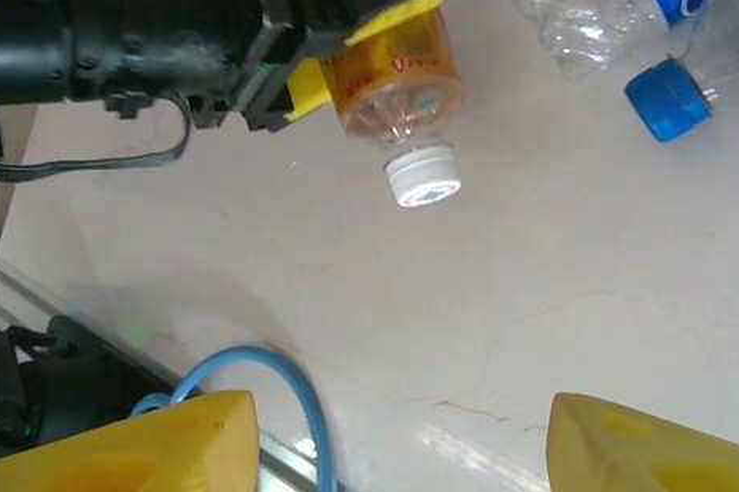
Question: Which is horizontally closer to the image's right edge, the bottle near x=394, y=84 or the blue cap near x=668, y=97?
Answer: the blue cap

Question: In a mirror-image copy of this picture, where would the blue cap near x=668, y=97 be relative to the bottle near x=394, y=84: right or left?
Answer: left

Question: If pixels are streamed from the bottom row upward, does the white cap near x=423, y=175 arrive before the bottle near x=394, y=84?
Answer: yes

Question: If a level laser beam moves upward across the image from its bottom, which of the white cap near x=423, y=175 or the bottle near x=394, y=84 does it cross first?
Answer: the white cap

